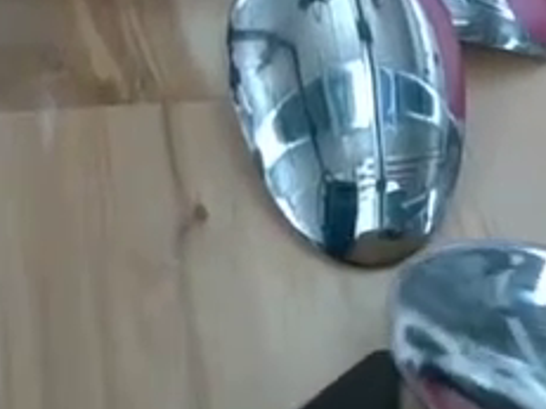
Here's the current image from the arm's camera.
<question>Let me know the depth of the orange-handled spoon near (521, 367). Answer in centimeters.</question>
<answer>9.8 centimeters</answer>
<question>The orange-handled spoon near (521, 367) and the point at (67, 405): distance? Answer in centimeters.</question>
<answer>6.3 centimeters</answer>
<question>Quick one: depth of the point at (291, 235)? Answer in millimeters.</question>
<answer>129 millimeters</answer>
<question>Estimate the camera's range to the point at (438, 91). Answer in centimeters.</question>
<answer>13.5 centimeters</answer>
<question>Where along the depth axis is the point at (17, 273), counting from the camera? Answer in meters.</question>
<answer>0.123 meters</answer>
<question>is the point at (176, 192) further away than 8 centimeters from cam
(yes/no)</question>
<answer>yes</answer>
